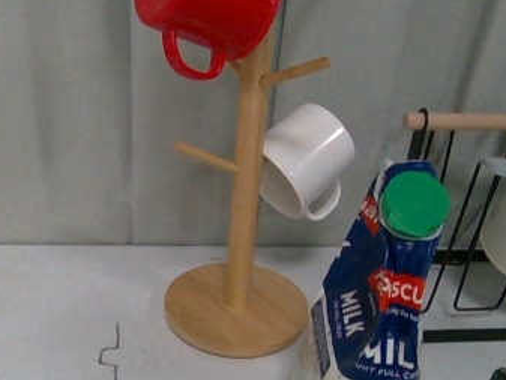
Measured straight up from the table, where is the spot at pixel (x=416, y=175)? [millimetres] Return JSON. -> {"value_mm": 212}
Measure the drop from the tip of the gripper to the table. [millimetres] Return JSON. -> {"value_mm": 257}
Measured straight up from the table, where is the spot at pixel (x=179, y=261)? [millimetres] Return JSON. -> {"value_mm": 0}
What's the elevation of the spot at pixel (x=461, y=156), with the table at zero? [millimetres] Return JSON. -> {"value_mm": 121}
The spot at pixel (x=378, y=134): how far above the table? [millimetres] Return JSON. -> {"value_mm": 137}
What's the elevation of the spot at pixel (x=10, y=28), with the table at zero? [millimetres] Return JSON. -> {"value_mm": 229}
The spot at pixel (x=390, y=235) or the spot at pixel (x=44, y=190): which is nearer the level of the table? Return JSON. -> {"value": "spot at pixel (x=44, y=190)"}
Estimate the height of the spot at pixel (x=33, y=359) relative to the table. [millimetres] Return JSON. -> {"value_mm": 0}
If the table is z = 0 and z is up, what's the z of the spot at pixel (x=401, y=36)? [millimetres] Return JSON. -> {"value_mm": 225}
